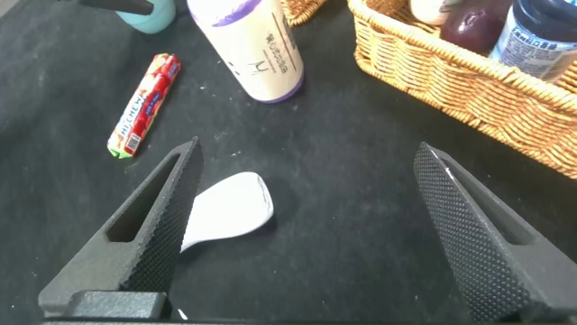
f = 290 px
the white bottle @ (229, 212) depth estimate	23.7 cm.
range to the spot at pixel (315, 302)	21.5 cm.
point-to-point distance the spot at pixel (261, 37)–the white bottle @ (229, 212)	13.9 cm.
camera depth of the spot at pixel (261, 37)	22.2 cm.
